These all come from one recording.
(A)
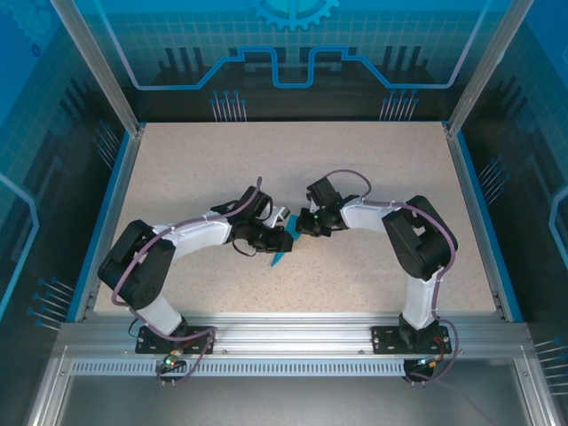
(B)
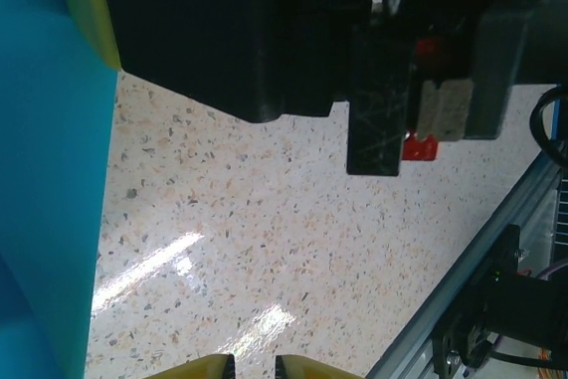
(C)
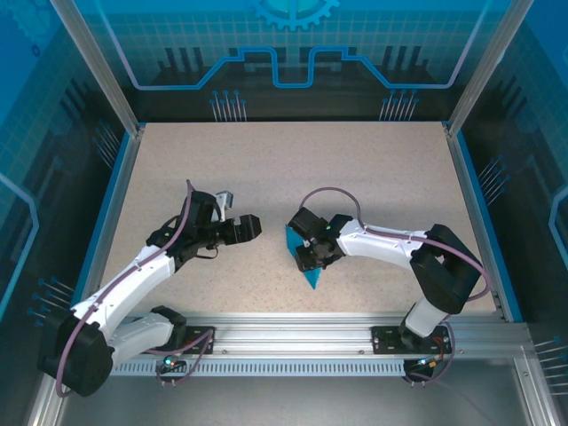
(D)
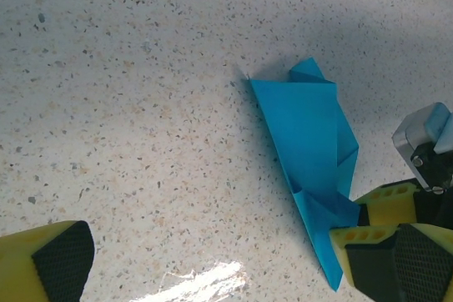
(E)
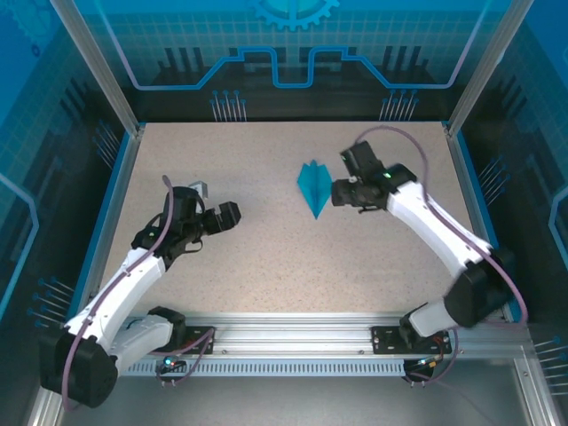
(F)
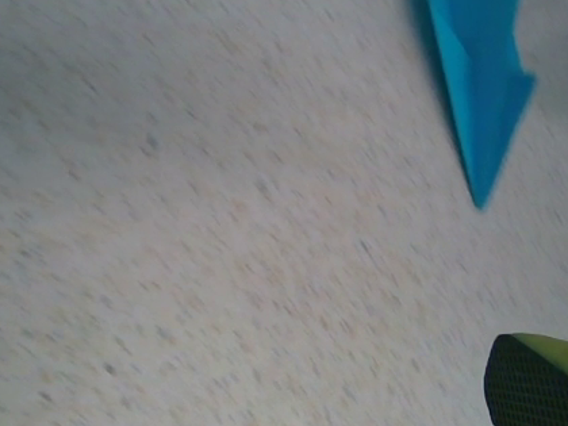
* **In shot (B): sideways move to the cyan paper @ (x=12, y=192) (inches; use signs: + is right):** -2.6
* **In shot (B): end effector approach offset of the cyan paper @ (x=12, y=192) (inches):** 1.2
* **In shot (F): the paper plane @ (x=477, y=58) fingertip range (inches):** 13.1
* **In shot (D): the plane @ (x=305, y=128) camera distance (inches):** 10.8
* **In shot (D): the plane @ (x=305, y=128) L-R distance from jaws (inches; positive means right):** +2.0
